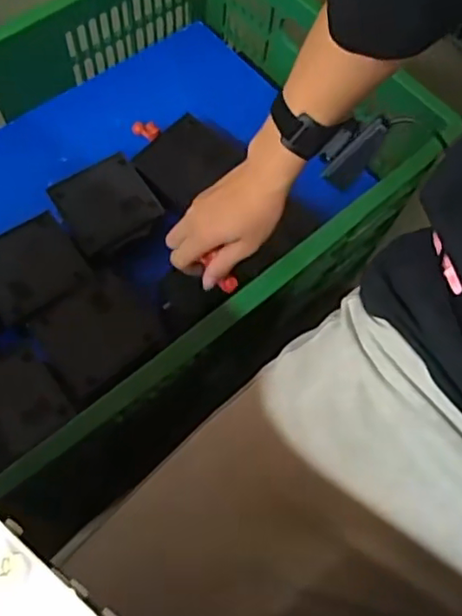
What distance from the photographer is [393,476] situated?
39.6 cm

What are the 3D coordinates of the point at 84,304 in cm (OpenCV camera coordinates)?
(-16.1, -0.7, 65.4)

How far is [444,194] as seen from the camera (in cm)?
41.2

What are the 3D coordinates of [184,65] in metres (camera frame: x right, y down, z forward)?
(-0.072, -0.371, 0.869)

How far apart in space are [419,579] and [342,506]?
0.204 ft

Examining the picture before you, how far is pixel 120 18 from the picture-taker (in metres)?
0.797

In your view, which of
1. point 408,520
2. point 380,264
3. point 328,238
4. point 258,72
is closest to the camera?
point 408,520

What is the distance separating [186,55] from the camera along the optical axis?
872 mm

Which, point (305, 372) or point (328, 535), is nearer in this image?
point (328, 535)

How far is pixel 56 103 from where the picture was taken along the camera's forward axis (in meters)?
0.814

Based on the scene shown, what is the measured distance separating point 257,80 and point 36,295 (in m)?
0.472

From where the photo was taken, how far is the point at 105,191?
2.329 ft

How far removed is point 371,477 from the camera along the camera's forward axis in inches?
15.65

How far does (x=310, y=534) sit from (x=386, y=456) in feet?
0.219

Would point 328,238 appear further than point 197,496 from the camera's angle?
Yes

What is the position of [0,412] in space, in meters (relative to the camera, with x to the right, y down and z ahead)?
(-0.224, 0.098, 0.590)

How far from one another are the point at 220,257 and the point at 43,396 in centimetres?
22.4

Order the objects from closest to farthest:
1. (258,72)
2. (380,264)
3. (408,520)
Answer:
1. (408,520)
2. (380,264)
3. (258,72)

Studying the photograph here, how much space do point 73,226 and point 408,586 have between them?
0.489m

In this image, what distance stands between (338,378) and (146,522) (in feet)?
0.522

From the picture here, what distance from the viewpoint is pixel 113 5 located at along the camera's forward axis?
2.489 ft

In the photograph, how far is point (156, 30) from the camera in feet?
2.799

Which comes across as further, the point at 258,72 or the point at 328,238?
the point at 258,72
